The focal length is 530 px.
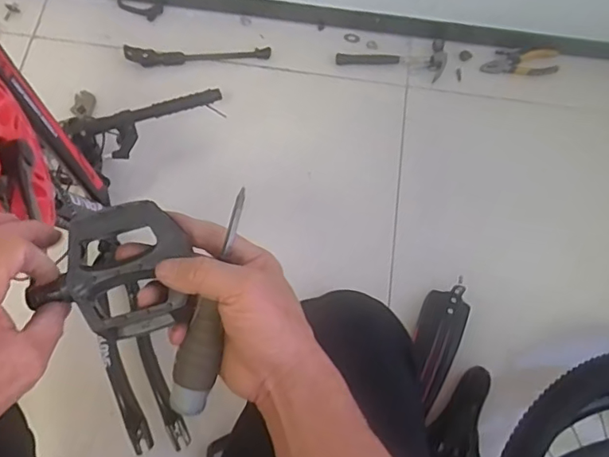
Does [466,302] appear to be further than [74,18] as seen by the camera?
No

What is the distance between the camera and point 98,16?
1.06 m

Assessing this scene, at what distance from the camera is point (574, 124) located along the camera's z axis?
1.04 meters

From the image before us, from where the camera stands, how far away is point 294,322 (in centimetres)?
35.2

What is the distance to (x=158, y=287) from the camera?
374 millimetres

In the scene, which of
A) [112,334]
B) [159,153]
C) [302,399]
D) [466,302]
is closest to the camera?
[302,399]

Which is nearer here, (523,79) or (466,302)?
(466,302)

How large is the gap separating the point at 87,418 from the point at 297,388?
0.64 meters

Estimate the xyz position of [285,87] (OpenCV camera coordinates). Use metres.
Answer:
(-0.037, -0.275, 1.034)

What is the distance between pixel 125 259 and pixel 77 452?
60.8 centimetres

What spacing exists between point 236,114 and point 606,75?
726 millimetres

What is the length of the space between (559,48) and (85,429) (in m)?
1.11

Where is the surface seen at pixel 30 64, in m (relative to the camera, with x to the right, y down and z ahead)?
(-0.548, -0.327, 1.046)

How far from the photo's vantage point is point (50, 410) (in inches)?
32.70

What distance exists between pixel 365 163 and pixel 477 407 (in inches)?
17.88

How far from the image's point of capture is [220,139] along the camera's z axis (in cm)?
100.9

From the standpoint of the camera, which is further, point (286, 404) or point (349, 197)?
point (349, 197)

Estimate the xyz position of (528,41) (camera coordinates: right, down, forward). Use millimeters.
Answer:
(446, -373, 1074)

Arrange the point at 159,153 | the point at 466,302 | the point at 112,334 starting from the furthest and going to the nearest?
the point at 159,153 → the point at 466,302 → the point at 112,334

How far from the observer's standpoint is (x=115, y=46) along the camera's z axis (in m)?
1.05

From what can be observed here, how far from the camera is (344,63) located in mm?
1073

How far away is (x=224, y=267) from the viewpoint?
34.6 cm

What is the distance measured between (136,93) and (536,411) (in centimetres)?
88.2
